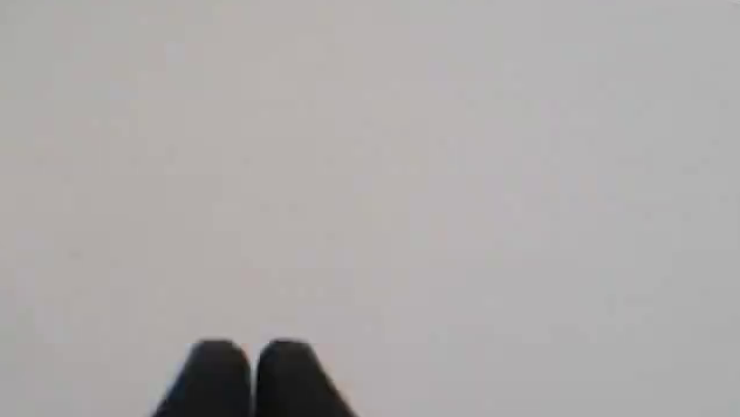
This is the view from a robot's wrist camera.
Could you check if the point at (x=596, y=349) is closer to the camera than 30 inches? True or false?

true

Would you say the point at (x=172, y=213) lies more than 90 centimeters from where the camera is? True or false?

false

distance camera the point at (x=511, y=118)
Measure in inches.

approximately 19.7 inches

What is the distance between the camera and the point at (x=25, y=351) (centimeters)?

approximately 31.2 centimeters

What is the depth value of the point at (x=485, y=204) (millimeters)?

approximately 436 millimeters

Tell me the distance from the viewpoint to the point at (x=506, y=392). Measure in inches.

approximately 13.6 inches

